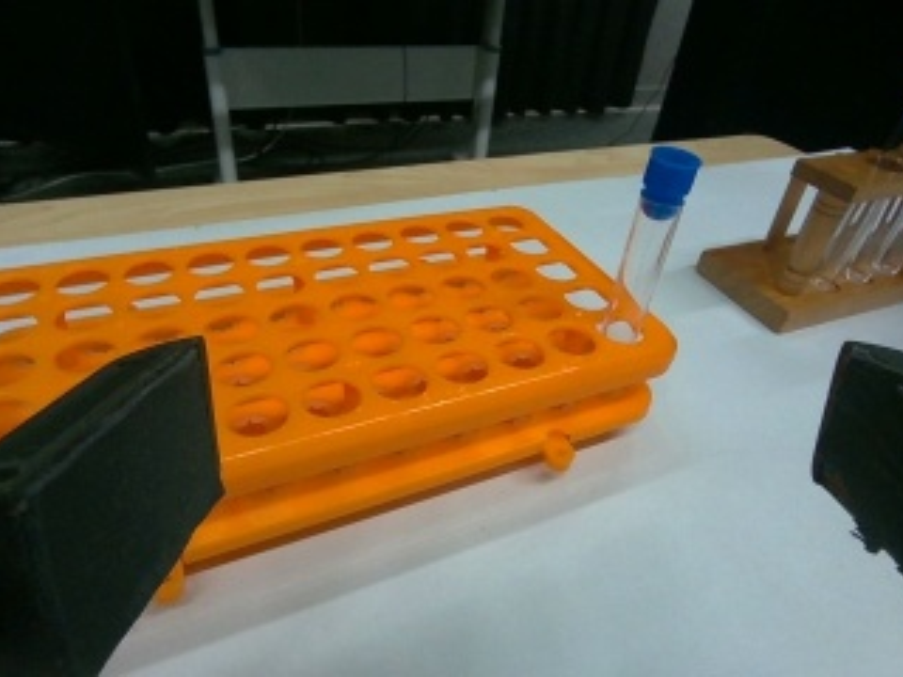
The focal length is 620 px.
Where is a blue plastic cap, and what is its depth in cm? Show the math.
Pixel: (670, 170)
Opposite edges: (662, 201), (680, 148)
Size in the image = sqrt((680 - 662)^2 + (201 - 148)^2) = 56 px
Real size ≈ 1.8 cm
Distance = focal length * real size / size in the image = 620 * 1.8 / 56 = 19.9 cm
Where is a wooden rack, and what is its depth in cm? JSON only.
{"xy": [757, 272], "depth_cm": 35.0}
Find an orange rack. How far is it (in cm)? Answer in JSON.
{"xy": [419, 368], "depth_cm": 20.4}
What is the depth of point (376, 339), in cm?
21.8
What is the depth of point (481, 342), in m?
0.218
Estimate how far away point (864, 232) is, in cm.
32.9
